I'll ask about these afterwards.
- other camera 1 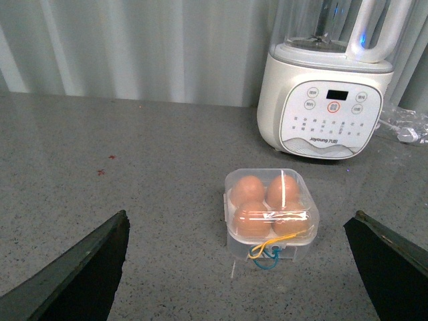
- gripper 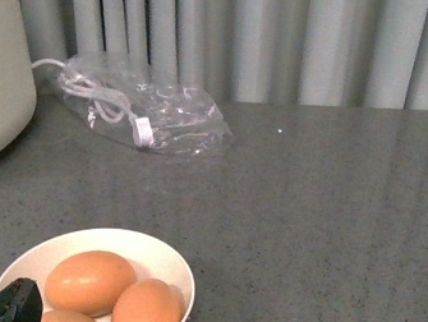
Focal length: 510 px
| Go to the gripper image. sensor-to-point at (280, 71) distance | 28.1 inches |
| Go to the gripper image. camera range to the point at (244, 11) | 26.0 inches |
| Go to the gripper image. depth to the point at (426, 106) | 27.6 inches |
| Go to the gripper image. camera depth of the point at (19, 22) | 20.9 inches |
